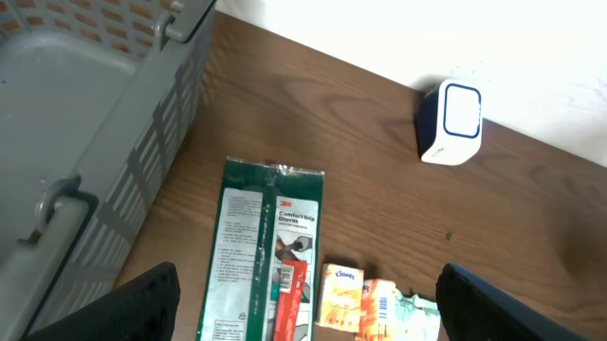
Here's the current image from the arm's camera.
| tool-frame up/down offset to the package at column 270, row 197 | down: 14.6 cm |
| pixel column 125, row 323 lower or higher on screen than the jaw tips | lower |
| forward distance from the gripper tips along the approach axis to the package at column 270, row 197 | 29.2 cm |
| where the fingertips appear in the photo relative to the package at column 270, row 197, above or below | below |
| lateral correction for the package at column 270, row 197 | left |
